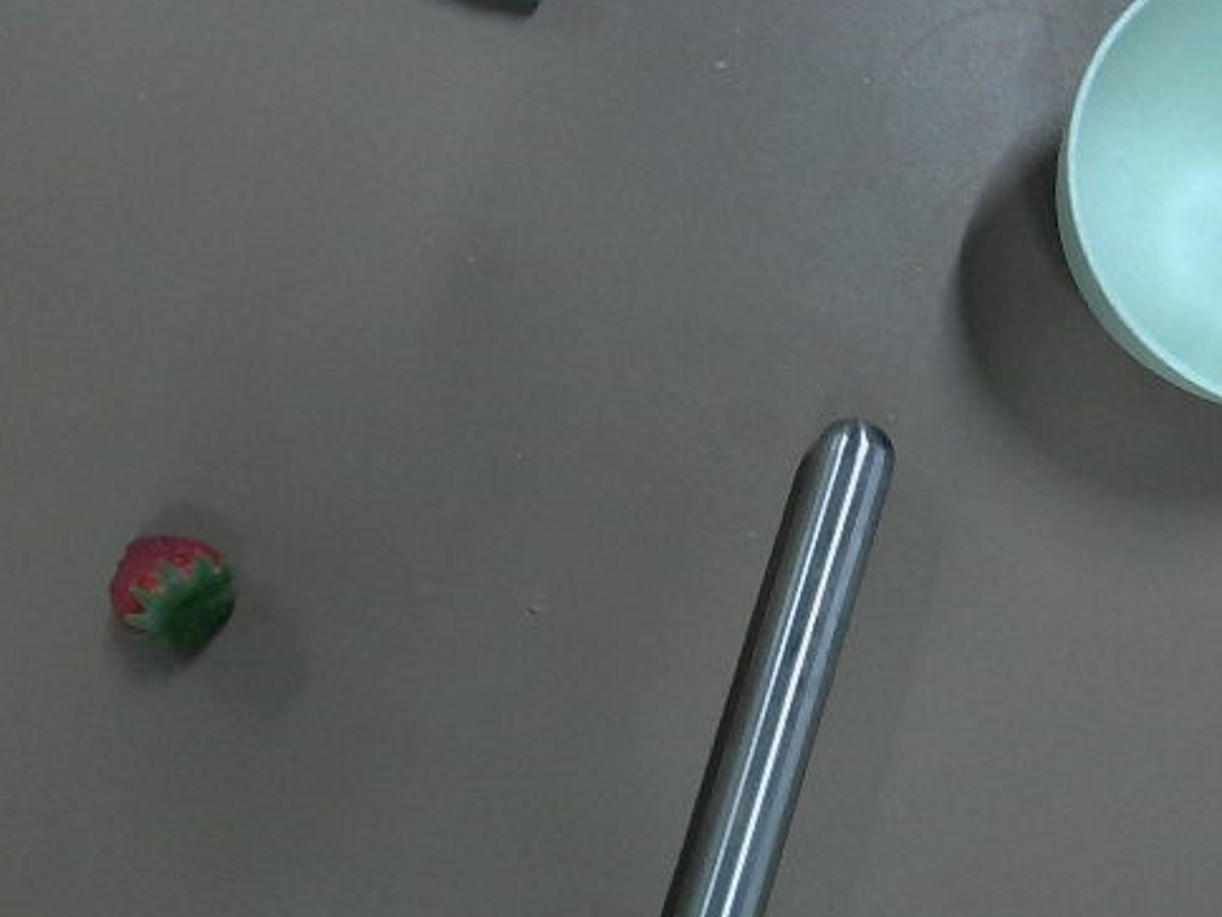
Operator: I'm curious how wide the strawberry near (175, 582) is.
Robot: I'd put it at 3.2 centimeters.
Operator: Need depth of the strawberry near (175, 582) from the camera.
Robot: Approximately 32.4 centimeters.
